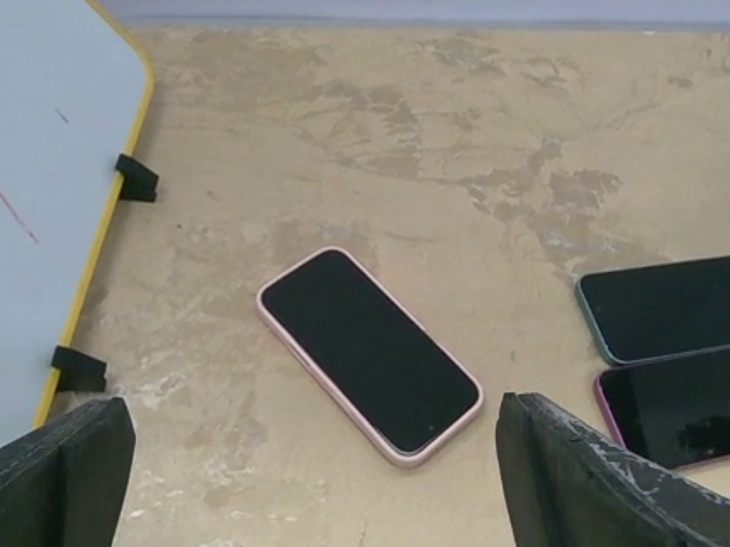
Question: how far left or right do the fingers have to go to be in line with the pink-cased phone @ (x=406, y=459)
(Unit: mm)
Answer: Right by 37mm

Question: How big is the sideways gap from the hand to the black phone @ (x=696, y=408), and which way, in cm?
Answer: Right by 22.7cm

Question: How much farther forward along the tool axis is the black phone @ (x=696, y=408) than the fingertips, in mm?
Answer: 175mm

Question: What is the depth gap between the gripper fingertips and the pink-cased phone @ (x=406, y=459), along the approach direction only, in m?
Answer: 0.130m

